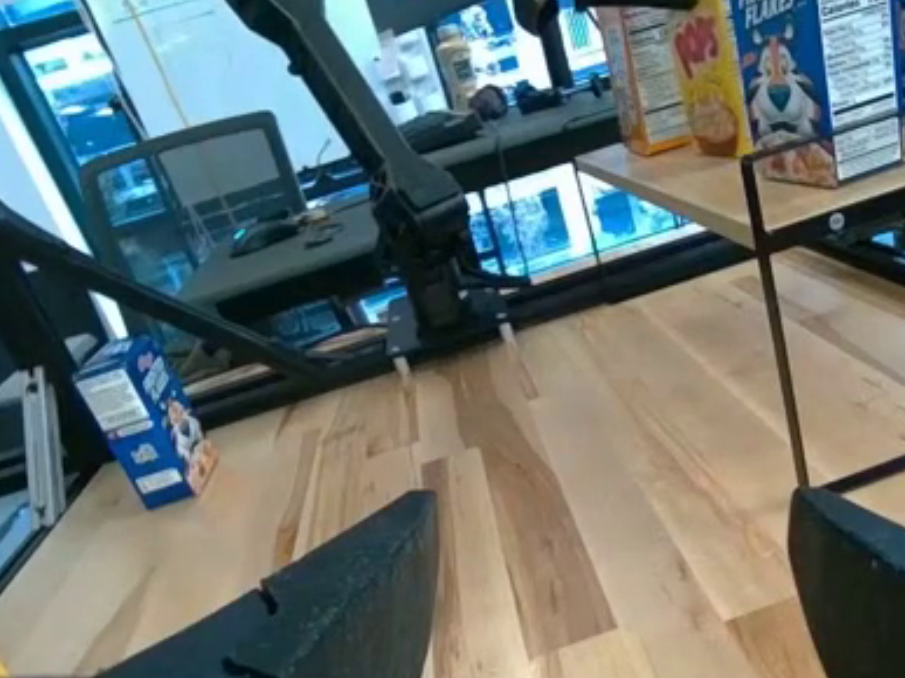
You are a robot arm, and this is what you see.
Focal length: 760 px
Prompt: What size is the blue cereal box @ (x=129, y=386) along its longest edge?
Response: 12.9 centimeters.

